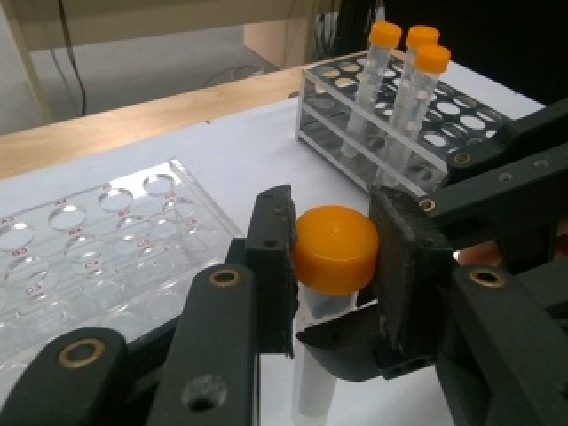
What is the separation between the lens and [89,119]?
0.417 metres

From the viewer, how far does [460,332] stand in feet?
0.225

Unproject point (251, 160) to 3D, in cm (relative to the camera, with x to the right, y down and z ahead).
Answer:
(-3.0, -4.8, 35.5)

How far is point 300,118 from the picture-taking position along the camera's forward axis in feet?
1.196

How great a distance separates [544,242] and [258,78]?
45.9 cm

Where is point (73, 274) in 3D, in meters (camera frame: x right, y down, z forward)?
(-0.092, 0.027, 0.170)

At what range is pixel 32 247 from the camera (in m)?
0.178

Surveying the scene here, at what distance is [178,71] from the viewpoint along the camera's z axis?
6.471ft

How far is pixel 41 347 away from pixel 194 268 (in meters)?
0.065

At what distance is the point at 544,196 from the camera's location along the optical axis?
4.25 inches

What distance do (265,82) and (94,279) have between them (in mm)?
405

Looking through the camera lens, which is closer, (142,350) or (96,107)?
(142,350)

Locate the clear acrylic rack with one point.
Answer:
[47,258]

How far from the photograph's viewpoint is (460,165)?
0.124m

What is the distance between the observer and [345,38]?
144.1 centimetres

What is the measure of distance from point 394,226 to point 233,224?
0.121 metres

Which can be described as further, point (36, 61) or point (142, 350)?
point (36, 61)

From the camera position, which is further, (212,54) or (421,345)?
(212,54)
